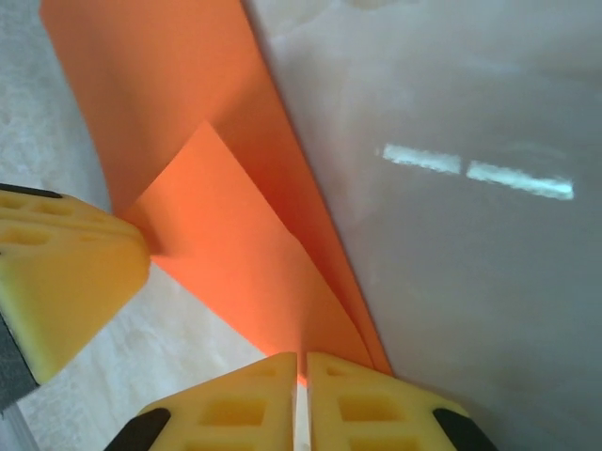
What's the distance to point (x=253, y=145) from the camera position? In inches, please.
approximately 3.7 inches
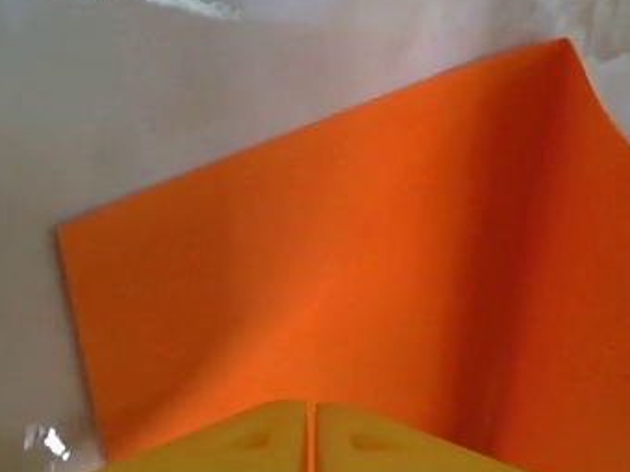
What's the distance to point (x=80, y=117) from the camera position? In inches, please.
approximately 2.9 inches
